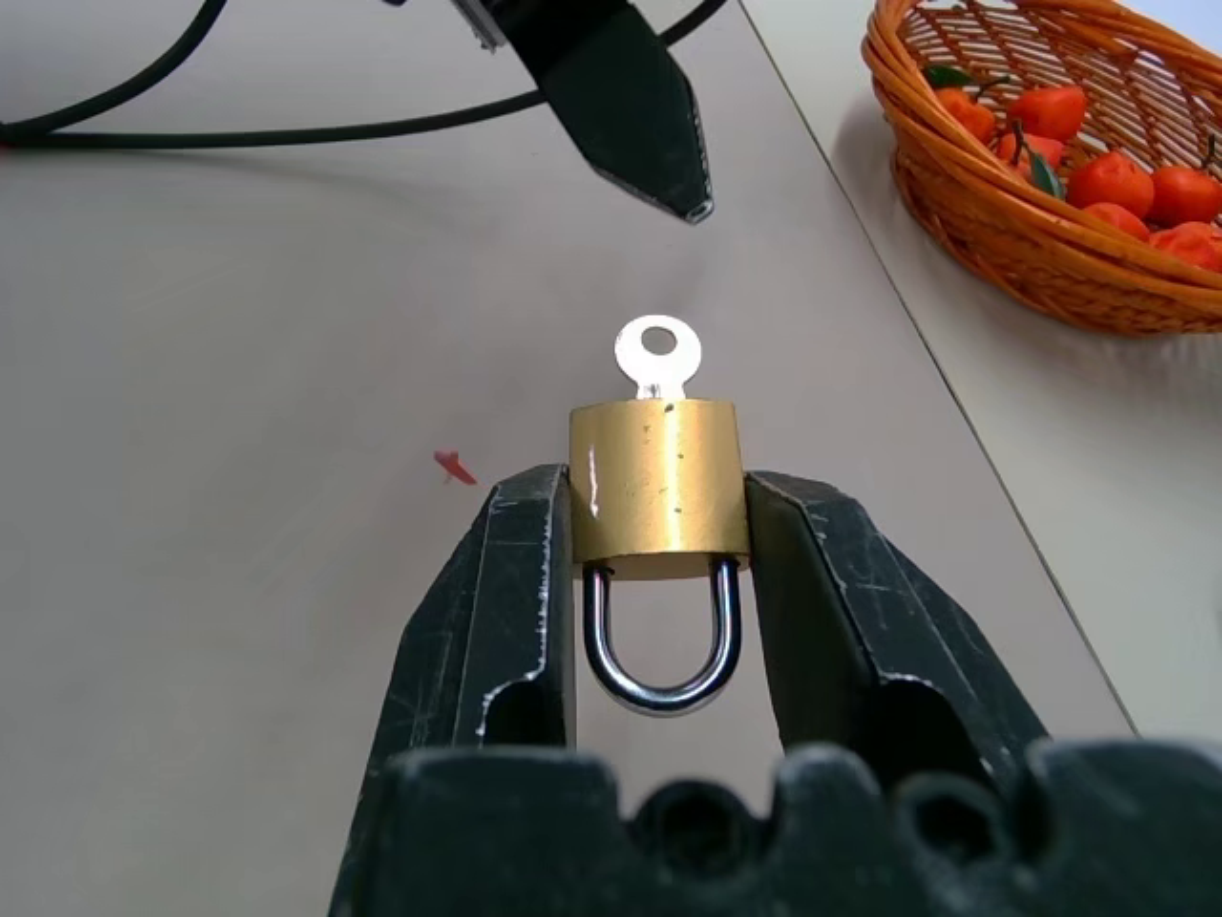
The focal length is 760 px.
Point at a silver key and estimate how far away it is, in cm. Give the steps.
Pixel: (655, 354)
Edges: (615, 357), (701, 357)
Span in pixels = 701 - 615 = 86 px
Actual span ≈ 1.3 cm
Depth = focal length * actual span / span in pixels = 760 * 1.3 / 86 = 11.5 cm
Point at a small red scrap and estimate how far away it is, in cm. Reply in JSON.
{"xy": [455, 465], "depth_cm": 23.6}
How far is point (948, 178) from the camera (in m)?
0.348
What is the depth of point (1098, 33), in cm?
46.6
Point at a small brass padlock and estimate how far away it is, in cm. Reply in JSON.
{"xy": [659, 488], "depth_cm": 9.9}
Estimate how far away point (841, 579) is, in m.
0.071
